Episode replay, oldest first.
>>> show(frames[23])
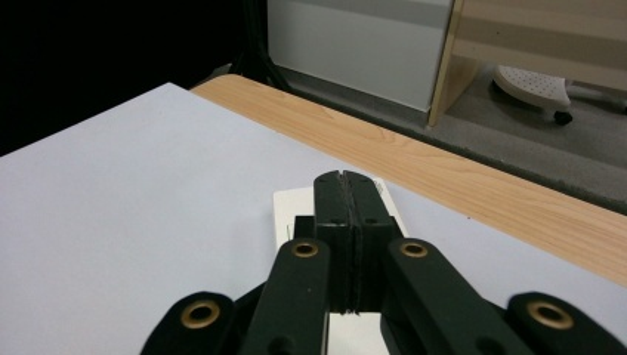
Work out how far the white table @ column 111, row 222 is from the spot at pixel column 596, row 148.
163.2 centimetres.

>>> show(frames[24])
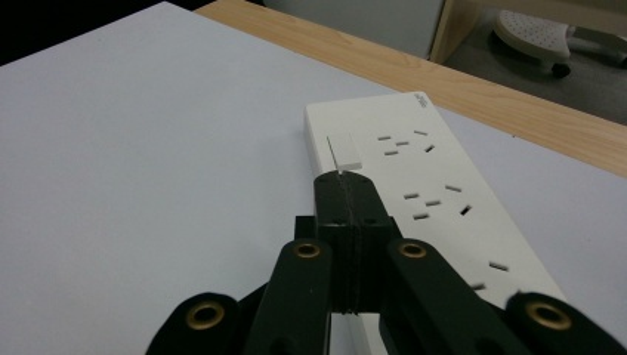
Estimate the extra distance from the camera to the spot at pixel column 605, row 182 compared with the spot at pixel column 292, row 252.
13.0 centimetres.

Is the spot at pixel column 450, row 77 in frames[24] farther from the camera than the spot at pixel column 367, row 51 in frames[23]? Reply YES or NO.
NO.

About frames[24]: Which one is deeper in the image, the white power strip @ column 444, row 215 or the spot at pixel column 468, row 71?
The spot at pixel column 468, row 71.

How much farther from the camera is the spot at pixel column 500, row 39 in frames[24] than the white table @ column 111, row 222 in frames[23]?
132.8 centimetres.

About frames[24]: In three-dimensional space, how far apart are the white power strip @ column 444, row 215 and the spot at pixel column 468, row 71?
147.6 centimetres.

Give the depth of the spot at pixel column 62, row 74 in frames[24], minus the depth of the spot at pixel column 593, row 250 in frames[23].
4.7 centimetres.

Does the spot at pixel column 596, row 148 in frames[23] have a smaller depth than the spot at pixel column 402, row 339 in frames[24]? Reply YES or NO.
NO.

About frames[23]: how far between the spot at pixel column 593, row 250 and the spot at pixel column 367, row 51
127.6 centimetres.

